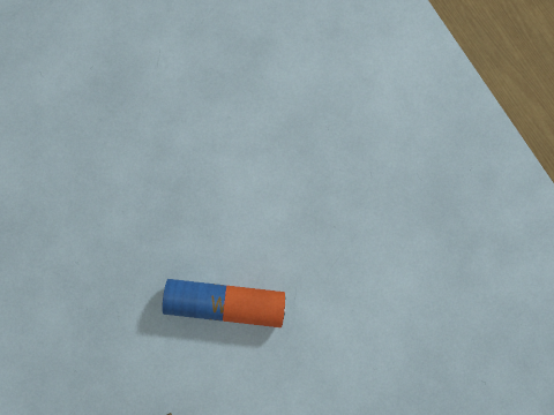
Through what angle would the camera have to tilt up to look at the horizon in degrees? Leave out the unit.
79
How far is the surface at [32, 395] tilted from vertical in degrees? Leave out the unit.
90
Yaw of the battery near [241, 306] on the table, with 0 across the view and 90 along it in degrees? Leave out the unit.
6
